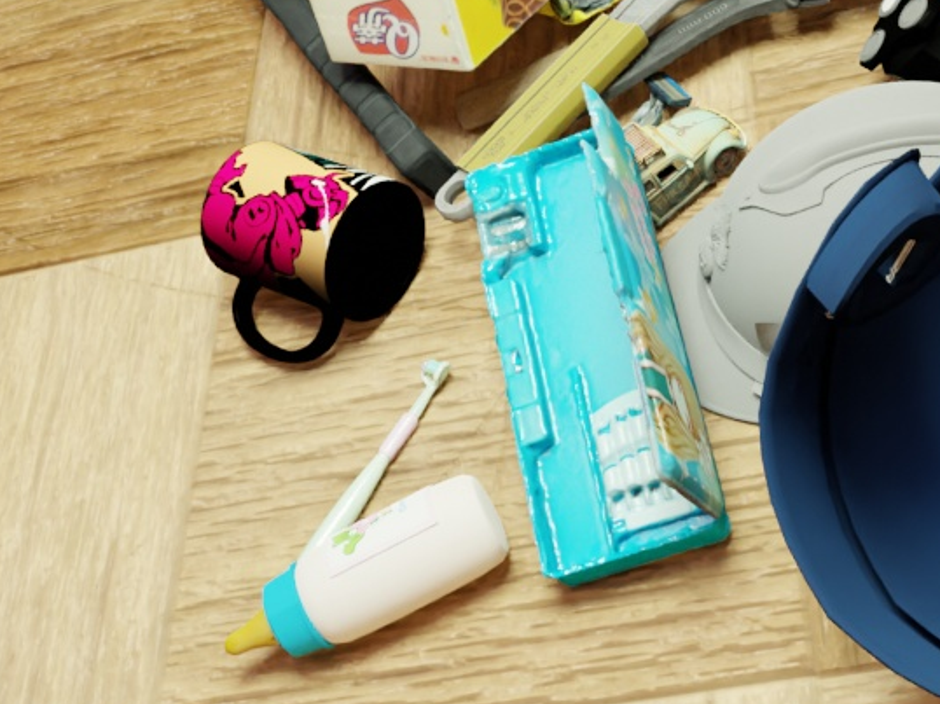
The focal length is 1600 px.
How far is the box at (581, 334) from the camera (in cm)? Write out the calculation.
Edges: (587, 87), (708, 546)
Physical size ≈ 23.1 cm
Apparent size = √((708 - 587)² + (546 - 87)²) = 475 px
Distance = focal length · physical size / apparent size = 1600 · 23.1 / 475 = 77.8 cm
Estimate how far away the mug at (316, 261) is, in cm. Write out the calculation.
Edges: (201, 240), (425, 240)
Physical size ≈ 12.8 cm
Apparent size = 425 - 201 = 224 px
Distance = focal length · physical size / apparent size = 1600 · 12.8 / 224 = 91.4 cm
